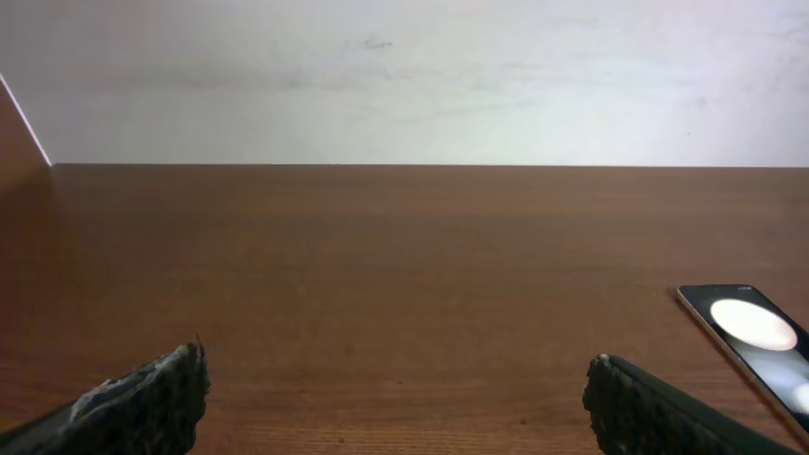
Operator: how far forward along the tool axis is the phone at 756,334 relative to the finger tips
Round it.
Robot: ~18 cm
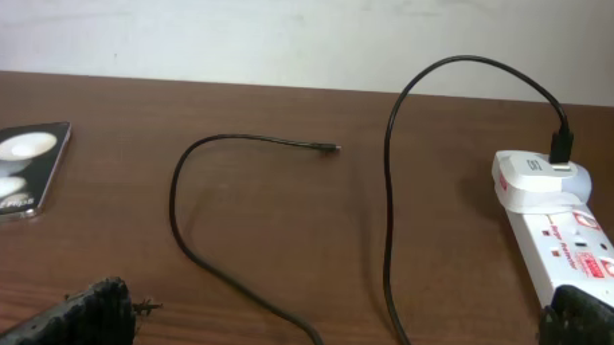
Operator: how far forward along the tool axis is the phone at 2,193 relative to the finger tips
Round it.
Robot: ~26 cm
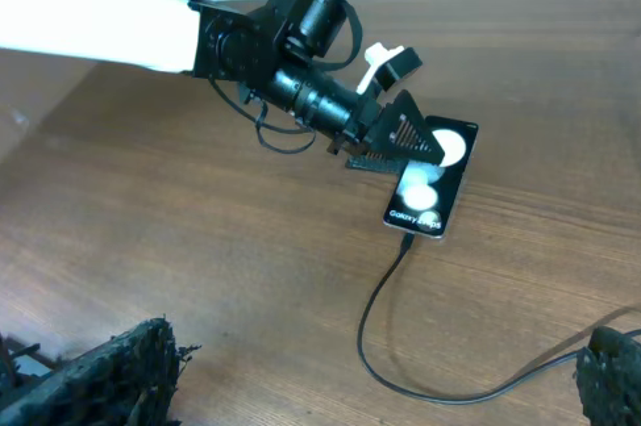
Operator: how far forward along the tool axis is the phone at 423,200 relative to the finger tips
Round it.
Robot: ~37 cm
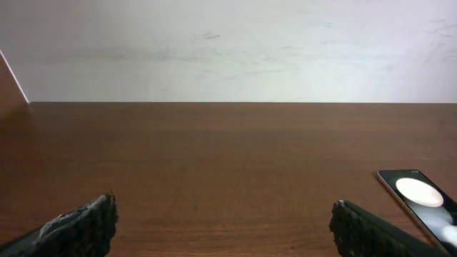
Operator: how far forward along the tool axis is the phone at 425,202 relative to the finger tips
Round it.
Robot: ~17 cm
